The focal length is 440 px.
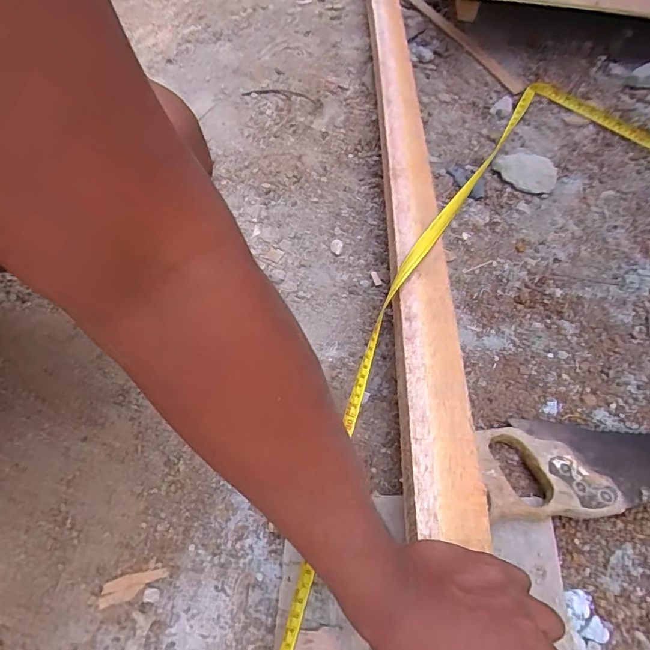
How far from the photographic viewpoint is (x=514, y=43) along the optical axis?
0.863 m

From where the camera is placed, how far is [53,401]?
1.602 feet

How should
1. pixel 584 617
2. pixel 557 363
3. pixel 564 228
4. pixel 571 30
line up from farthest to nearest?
pixel 571 30
pixel 564 228
pixel 557 363
pixel 584 617

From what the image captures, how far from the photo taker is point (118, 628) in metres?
0.370

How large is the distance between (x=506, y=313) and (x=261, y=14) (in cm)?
92.1

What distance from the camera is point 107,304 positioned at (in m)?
0.158

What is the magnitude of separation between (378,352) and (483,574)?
27.6cm

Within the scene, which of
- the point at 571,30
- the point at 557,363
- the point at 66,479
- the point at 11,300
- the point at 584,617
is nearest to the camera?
the point at 584,617

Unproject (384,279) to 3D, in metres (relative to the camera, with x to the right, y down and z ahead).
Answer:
(0.078, -0.060, 0.581)

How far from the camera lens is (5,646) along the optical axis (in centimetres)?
36.1

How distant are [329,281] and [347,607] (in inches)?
15.27

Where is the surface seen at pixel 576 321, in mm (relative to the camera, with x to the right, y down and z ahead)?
(311, -4, 549)

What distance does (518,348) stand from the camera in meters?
0.527

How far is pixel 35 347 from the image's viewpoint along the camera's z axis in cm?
53.1

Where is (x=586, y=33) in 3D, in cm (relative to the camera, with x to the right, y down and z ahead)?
(47.7, -53.2, 81.2)

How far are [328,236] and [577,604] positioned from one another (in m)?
0.487

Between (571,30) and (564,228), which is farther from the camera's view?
(571,30)

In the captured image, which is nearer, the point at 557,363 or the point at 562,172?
the point at 557,363

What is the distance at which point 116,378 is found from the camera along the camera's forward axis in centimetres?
49.8

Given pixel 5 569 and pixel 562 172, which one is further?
pixel 562 172

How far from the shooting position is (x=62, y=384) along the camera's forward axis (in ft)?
1.636

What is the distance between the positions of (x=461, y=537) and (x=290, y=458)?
19.6cm

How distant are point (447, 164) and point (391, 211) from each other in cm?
24.2
